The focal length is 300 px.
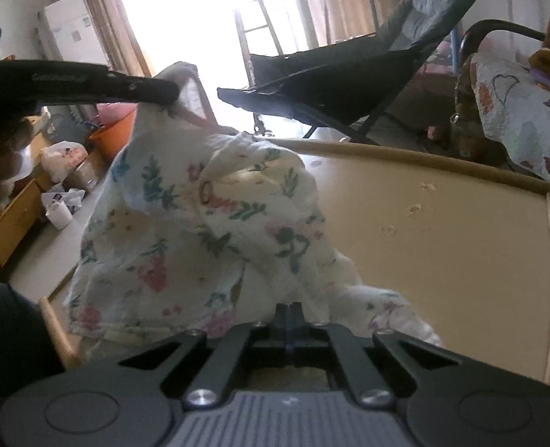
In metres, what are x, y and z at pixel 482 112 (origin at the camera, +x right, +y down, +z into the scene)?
(0.698, -0.393, 0.783)

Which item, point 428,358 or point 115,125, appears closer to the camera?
point 428,358

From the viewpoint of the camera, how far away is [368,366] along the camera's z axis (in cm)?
6.5

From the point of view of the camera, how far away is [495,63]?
2.240ft

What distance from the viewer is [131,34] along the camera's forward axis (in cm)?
233.6

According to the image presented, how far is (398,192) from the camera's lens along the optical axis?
0.267m

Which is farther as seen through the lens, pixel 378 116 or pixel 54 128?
pixel 54 128

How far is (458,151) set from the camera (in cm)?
97.8

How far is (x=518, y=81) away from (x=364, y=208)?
80.0 centimetres

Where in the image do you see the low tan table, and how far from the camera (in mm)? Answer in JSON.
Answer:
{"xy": [452, 232], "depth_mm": 212}

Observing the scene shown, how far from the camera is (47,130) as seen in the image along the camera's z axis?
5.870ft

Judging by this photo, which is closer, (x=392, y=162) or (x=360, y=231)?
(x=360, y=231)

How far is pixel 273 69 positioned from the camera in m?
1.046

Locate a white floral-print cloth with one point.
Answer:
(213,228)

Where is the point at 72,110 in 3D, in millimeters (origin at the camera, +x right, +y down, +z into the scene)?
(-1927, -1096, 2188)

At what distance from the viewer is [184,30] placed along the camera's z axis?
2.646 meters

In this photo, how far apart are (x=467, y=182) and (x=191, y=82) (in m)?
0.267

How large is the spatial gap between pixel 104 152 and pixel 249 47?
53.39 inches

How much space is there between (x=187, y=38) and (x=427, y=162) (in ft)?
10.861
